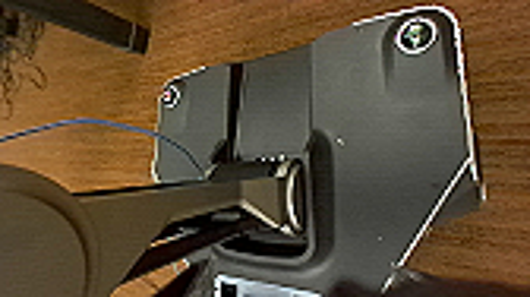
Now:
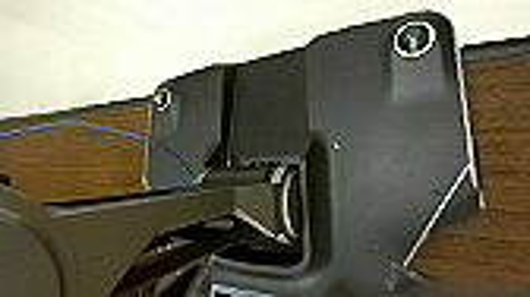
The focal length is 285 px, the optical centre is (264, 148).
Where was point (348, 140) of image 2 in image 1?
[351, 136]
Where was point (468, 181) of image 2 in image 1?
[468, 175]
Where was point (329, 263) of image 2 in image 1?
[333, 254]
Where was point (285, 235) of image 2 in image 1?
[288, 225]
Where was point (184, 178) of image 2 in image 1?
[192, 172]
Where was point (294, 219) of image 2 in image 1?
[298, 211]
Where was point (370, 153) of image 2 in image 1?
[372, 148]
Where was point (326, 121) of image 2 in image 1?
[330, 117]
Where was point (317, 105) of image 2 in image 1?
[320, 102]
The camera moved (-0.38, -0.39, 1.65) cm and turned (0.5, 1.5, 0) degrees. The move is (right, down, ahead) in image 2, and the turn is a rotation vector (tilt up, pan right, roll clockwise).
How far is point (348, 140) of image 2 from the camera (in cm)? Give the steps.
Same point in image 1: (351, 136)
Lens distortion: small
Corrected for the turn = (351, 136) rotated by (-0.5, -1.5, 0) degrees = (343, 139)
Disparity in x = 343 - 348 = -5 px, too small to triangulate
Estimated depth ≈ 46.0 cm
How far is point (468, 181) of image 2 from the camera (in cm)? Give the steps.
Same point in image 1: (468, 175)
Lens distortion: small
Corrected for the turn = (468, 175) rotated by (-0.5, -1.5, 0) degrees = (457, 177)
Disparity in x = 457 - 468 = -11 px
Pixels from centre = 457 - 264 = 193 px
Depth = (focal length · move right - pixels from centre · move ahead) / disparity = (285 · (-0.38) - 193 · 1.65) / (-11) = (-108.3 - 318.45) / (-11) = -426.75 / (-11) = 38.8 cm
